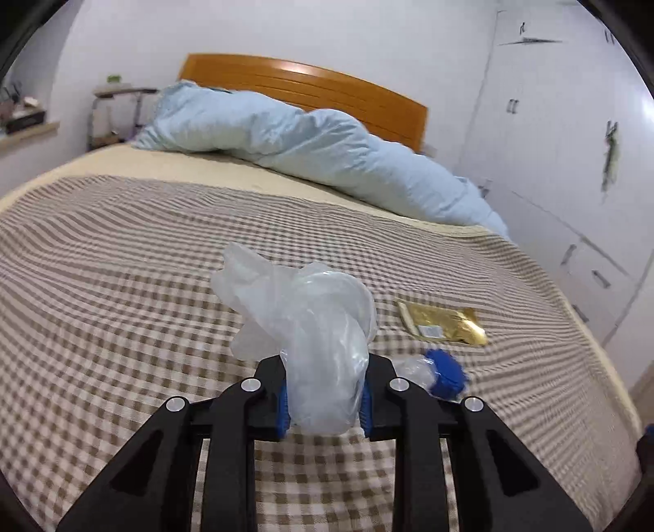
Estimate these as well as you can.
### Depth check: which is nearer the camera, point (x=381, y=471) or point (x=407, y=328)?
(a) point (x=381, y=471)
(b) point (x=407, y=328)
(a) point (x=381, y=471)

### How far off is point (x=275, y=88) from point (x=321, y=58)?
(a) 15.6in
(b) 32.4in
(a) 15.6in

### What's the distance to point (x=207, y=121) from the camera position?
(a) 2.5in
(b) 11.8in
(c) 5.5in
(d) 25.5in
(d) 25.5in

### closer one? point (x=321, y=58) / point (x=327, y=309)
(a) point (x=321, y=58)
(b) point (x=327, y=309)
(b) point (x=327, y=309)

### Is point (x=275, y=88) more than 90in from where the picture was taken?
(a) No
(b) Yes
(a) No

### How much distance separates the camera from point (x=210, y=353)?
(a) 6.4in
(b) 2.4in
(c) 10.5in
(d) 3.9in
(a) 6.4in

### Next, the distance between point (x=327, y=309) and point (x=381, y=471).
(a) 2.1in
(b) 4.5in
(b) 4.5in

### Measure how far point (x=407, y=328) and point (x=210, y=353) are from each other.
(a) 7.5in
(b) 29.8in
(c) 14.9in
(a) 7.5in

